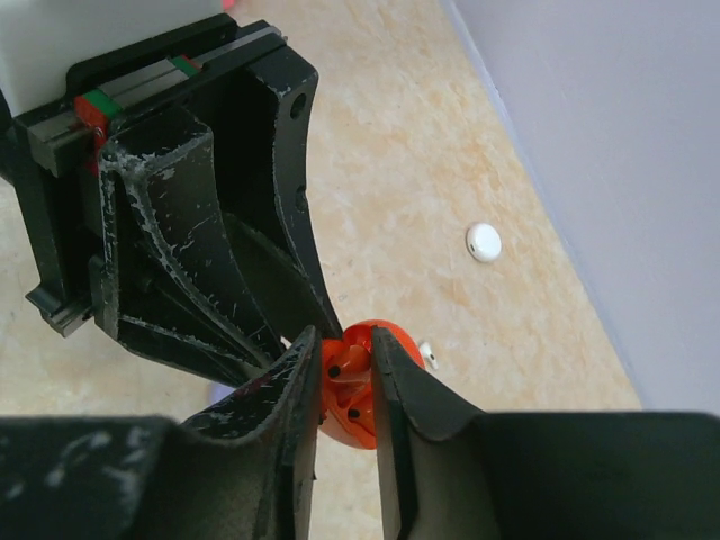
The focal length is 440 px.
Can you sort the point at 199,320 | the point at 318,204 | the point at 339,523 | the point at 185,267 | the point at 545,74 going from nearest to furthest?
the point at 185,267 < the point at 199,320 < the point at 339,523 < the point at 318,204 < the point at 545,74

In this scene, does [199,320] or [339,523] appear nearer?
[199,320]

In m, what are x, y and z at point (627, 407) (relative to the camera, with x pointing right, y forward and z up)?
(0.396, 0.646, -0.198)

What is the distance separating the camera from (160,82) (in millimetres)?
95

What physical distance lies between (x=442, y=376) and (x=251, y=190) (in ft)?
1.269

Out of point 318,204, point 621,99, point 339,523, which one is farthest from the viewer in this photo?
point 621,99

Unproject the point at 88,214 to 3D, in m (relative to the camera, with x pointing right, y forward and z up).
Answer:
(-0.072, 0.115, 0.016)

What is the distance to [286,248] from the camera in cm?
14.5

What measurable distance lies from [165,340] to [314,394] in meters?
0.061

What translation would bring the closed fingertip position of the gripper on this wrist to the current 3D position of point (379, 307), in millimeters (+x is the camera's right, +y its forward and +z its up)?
(24, 306, -15)

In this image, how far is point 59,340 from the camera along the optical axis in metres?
0.304

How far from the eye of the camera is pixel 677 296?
58.3cm

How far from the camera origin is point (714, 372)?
58.5 cm

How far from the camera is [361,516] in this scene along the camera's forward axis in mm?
387

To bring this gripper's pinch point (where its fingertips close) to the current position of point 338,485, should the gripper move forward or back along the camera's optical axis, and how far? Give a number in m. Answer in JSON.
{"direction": "forward", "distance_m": 0.234}

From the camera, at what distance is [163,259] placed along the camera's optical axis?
102mm

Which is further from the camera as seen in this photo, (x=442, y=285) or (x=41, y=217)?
(x=442, y=285)

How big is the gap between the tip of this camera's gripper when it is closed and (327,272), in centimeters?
28.6

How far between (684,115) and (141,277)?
0.608 metres

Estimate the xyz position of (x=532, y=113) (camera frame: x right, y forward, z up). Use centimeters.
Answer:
(25.2, 63.8, 23.4)

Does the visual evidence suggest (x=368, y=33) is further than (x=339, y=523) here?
Yes

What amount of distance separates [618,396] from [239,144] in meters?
0.696

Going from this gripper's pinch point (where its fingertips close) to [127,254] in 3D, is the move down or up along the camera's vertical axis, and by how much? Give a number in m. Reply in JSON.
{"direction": "up", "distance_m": 0.025}

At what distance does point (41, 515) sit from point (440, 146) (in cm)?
58.7

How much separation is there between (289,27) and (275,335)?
458 mm

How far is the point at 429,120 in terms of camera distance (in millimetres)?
574

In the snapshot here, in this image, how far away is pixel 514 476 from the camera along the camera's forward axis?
0.038 metres
